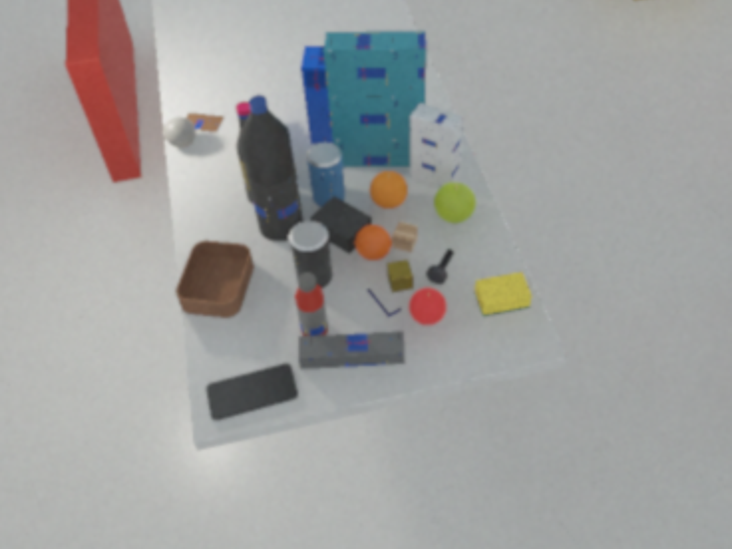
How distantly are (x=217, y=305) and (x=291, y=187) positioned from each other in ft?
0.806

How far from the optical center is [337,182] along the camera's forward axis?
1.533m

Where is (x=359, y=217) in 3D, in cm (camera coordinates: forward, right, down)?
(150.8, -1.3, -10.8)

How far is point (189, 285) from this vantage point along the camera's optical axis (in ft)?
4.859

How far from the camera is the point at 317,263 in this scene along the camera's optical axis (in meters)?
1.401

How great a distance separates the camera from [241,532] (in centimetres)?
182.3

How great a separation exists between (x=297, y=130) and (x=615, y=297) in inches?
39.24

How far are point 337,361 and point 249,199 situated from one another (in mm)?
426

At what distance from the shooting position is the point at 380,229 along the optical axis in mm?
1464

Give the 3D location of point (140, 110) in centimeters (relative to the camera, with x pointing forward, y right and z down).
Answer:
(271.8, -76.6, -56.0)

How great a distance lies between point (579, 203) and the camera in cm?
237.1

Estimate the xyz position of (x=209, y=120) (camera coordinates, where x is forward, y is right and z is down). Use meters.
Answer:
(1.761, -0.344, -0.341)

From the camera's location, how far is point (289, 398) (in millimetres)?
1324

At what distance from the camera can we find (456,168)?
1560mm

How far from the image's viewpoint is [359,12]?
1987 millimetres

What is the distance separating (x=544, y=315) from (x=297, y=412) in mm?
457
